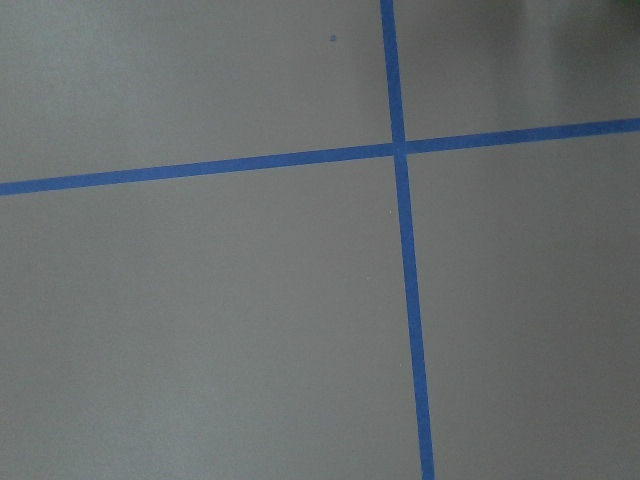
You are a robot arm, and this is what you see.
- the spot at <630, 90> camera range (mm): 350
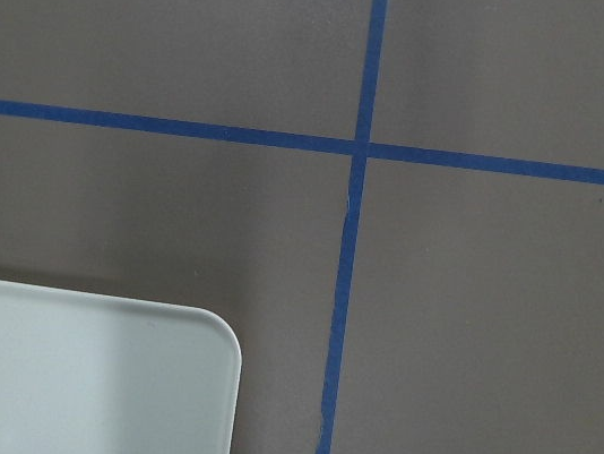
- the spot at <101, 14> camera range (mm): 357
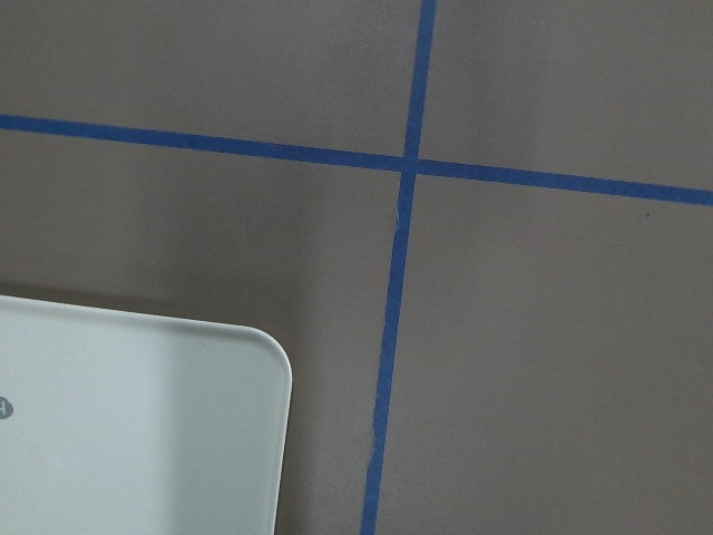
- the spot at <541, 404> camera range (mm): 352
